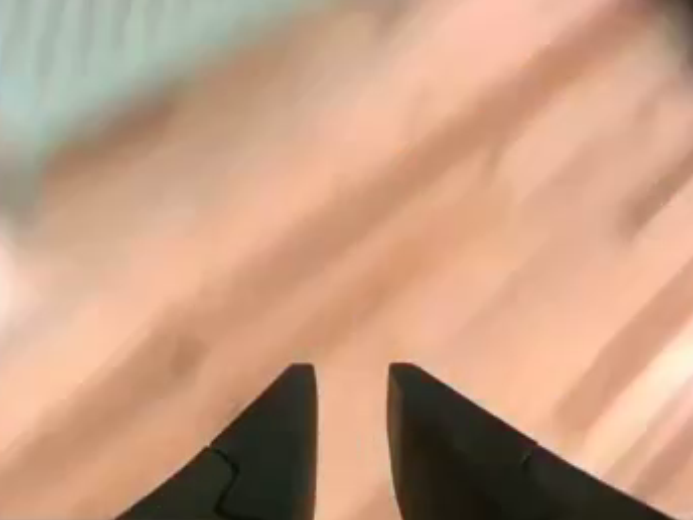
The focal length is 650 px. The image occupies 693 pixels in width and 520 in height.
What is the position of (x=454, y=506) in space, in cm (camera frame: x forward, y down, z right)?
(7.5, 2.8, 1.2)

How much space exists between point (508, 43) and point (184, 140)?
0.342 metres

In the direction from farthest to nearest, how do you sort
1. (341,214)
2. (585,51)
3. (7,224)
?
1. (585,51)
2. (341,214)
3. (7,224)

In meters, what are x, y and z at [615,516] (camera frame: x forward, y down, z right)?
(0.061, 0.024, 0.024)

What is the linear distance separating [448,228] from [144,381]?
0.276 metres

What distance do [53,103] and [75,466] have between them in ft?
0.719

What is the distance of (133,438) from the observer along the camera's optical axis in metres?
0.372

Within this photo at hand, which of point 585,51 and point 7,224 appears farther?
point 585,51

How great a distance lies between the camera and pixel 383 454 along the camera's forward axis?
18.18 inches

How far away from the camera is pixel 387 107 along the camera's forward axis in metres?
0.538

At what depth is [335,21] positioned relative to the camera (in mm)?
530

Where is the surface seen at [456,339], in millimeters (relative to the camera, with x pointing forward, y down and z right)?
(521, 63, 85)

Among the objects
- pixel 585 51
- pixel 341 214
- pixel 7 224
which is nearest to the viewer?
pixel 7 224

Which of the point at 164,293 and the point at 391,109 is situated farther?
the point at 391,109

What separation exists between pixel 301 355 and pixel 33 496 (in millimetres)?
186

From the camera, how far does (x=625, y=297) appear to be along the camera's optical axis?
24.58 inches

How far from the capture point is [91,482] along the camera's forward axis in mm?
354

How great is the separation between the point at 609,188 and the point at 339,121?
29.1 cm

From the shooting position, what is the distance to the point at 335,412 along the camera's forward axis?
1.472ft

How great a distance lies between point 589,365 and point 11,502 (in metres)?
0.469

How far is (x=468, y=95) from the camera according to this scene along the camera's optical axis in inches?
23.09

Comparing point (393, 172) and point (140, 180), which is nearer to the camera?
point (140, 180)

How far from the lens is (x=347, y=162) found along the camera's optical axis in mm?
504
